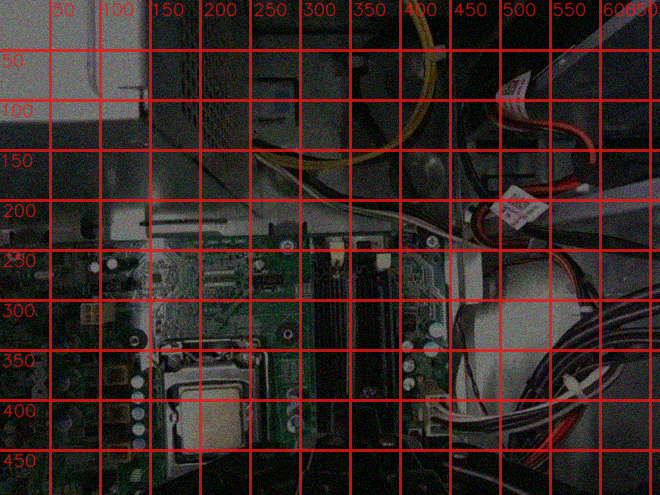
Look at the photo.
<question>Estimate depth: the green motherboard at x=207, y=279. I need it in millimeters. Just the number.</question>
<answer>202</answer>
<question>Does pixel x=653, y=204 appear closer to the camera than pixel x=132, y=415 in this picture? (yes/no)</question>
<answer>Yes</answer>
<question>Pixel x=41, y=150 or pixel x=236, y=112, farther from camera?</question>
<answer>pixel x=236, y=112</answer>
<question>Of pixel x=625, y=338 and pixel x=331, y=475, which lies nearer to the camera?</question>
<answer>pixel x=331, y=475</answer>
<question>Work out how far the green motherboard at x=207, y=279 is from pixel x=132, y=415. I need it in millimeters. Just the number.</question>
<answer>72</answer>
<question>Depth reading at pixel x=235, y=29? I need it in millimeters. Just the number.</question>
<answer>150</answer>
